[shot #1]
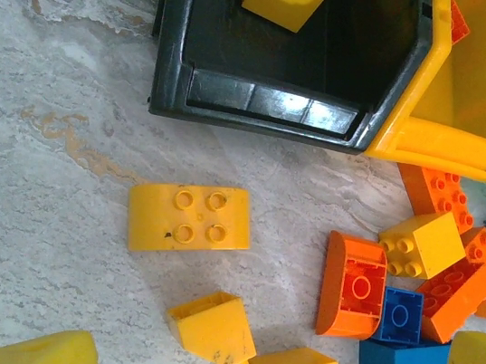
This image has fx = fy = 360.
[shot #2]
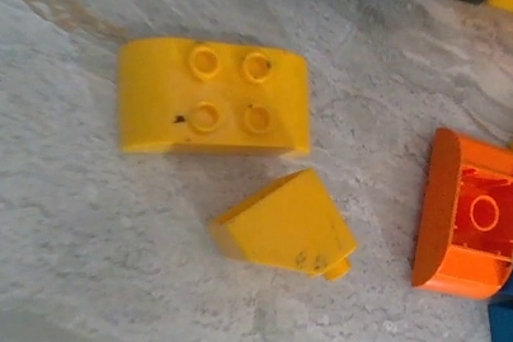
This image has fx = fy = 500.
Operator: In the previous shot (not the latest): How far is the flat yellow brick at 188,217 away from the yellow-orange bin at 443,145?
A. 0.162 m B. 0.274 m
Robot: A.
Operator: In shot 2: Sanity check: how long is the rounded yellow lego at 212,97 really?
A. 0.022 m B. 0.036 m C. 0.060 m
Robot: C.
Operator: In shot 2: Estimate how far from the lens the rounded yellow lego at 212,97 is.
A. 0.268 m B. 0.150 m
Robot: B.
